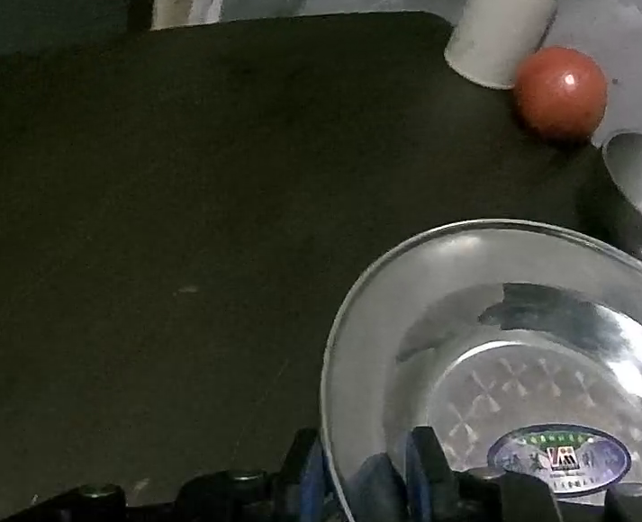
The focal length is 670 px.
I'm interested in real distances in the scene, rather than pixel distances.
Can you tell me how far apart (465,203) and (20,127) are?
0.870 feet

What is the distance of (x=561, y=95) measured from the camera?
0.434 metres

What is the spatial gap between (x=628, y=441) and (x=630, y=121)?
346mm

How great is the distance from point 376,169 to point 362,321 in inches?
9.26

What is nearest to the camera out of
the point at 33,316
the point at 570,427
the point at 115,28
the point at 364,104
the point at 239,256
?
the point at 570,427

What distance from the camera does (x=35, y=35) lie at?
100.3 cm

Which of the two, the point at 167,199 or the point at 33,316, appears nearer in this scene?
the point at 33,316

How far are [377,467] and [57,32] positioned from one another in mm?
1077

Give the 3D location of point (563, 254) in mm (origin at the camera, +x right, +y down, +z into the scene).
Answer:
(75, -2, 200)

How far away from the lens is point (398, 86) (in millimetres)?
468

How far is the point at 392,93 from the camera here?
1.510 feet

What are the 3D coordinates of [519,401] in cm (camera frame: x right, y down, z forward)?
(5.7, 4.1, 18.5)

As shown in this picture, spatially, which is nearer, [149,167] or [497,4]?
[149,167]

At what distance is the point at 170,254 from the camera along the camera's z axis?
0.315m

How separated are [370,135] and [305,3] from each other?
0.420m

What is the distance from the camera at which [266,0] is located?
0.771 meters

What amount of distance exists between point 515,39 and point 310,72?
6.25 inches

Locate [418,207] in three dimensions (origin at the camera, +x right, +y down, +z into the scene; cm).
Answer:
(5.5, -3.1, 38.0)

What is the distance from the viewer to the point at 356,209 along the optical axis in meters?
0.368

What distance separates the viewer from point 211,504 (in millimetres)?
90

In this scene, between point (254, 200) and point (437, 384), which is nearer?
point (437, 384)

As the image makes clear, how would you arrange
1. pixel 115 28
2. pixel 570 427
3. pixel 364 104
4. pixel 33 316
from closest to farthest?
pixel 570 427, pixel 33 316, pixel 364 104, pixel 115 28

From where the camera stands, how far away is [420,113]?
0.450 m
